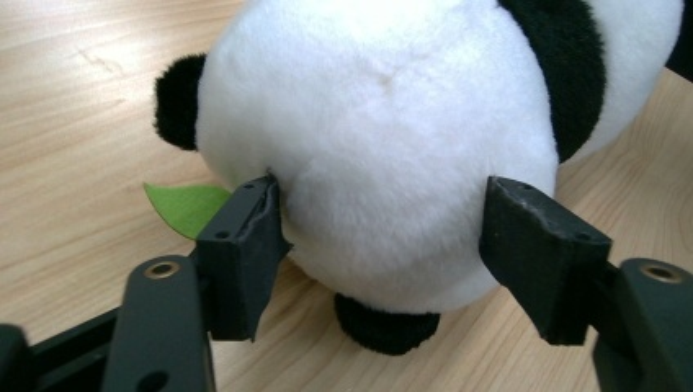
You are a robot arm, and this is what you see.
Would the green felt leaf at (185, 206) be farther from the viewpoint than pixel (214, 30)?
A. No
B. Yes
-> A
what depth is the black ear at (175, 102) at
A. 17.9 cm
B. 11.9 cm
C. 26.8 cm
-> B
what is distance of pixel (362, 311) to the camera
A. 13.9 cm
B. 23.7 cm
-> A
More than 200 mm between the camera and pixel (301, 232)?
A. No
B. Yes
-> A
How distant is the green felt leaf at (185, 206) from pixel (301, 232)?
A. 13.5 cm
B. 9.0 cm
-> B
